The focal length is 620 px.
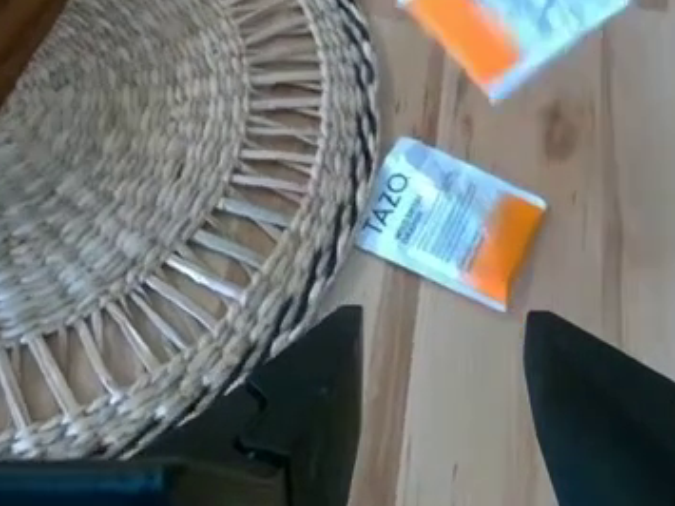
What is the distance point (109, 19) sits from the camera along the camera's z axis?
321mm

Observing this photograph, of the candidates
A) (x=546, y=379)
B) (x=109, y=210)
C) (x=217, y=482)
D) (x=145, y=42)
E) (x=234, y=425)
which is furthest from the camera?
(x=145, y=42)

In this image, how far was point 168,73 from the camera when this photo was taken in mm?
312

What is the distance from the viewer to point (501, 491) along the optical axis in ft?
0.83

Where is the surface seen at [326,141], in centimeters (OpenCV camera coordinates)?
(-0.5, -5.4, 30.1)

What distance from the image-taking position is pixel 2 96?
0.30m

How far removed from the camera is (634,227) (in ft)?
0.96

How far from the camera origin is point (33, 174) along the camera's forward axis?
291 millimetres

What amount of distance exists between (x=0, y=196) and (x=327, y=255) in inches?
5.77

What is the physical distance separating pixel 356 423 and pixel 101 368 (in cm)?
19.0

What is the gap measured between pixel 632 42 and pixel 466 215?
0.505ft

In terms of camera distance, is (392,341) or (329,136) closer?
(392,341)

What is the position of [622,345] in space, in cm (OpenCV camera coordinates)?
(13.2, 4.3, 27.3)

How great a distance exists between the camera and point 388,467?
0.836 feet

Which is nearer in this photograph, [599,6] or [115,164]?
[599,6]

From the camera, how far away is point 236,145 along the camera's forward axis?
0.980 ft

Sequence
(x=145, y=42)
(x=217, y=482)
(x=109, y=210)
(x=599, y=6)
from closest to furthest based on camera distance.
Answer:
(x=217, y=482) < (x=599, y=6) < (x=109, y=210) < (x=145, y=42)

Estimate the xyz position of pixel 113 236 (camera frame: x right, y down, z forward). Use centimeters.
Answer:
(-9.8, -0.7, 28.2)

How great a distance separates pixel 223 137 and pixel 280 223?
0.05m

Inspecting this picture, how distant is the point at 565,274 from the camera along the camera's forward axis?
0.28 meters

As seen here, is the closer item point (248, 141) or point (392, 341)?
point (392, 341)

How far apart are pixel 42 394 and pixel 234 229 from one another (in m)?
0.10

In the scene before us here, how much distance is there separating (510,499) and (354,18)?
0.812 ft
